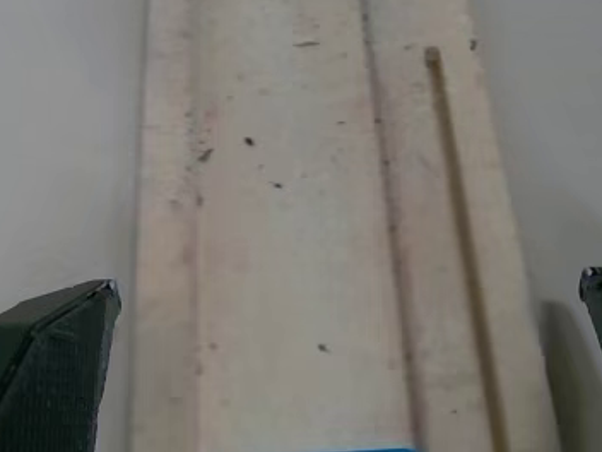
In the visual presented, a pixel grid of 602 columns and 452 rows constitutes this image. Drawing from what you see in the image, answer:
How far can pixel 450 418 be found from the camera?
9.6 centimetres

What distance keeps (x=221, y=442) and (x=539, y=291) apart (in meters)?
0.056

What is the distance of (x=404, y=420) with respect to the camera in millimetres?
97

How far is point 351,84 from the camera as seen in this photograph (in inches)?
4.99

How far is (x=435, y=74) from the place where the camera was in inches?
4.83

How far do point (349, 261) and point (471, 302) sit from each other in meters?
0.020

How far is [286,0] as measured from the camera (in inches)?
5.21

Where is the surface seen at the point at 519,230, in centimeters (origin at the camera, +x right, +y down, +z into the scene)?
(3.6, 0.1, 11.3)

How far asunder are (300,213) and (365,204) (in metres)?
0.012

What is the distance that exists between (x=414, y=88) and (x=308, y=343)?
0.172 ft

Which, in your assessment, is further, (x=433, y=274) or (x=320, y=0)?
(x=320, y=0)

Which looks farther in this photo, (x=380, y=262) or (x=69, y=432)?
(x=380, y=262)

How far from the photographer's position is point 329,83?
127 mm

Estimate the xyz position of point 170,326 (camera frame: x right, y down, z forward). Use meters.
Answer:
(-0.020, 0.016, 0.104)

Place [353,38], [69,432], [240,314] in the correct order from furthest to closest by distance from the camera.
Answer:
[353,38] > [240,314] > [69,432]

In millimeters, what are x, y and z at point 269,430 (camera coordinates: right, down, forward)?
(-5, 30, 96)

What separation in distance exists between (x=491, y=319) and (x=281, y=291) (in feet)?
0.107

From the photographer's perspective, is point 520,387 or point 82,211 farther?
point 82,211

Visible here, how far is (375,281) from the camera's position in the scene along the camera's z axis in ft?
0.352

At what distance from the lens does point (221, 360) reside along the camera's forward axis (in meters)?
0.101

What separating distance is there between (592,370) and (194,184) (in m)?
0.071

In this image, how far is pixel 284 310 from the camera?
0.345 feet

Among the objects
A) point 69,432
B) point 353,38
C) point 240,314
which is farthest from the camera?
point 353,38
